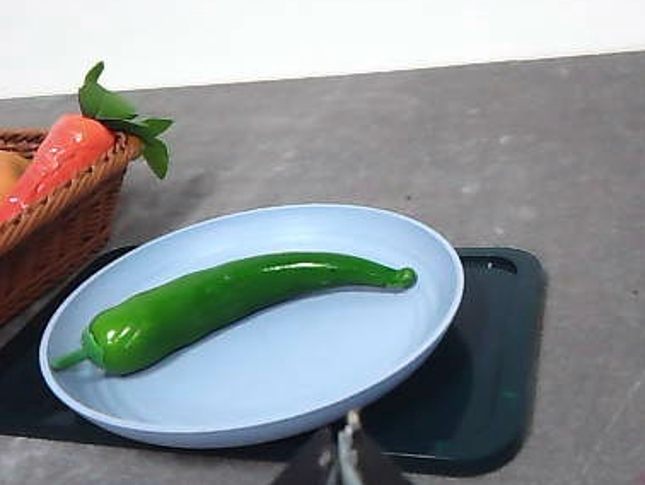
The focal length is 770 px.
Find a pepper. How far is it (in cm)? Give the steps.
Location: (173, 315)
Endpoints: (76, 348), (365, 260)
Apparent size = sqrt((365 - 76)**2 + (348 - 260)**2) = 302 px
Real size ~ 14.6 cm
Distance = focal length * real size / apparent size = 770 * 14.6 / 302 = 37.2 cm
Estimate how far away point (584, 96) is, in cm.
59.8
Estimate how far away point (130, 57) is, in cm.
78.4
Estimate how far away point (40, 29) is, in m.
0.788
